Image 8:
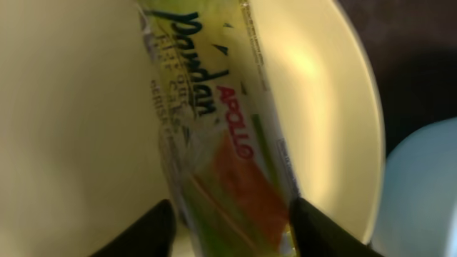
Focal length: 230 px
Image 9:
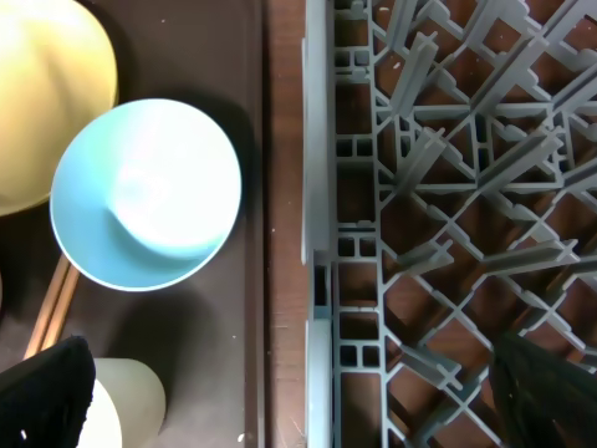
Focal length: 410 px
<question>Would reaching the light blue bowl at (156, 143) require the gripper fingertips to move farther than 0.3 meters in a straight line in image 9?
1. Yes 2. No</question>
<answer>2</answer>
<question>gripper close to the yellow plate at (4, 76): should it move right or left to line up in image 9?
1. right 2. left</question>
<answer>2</answer>
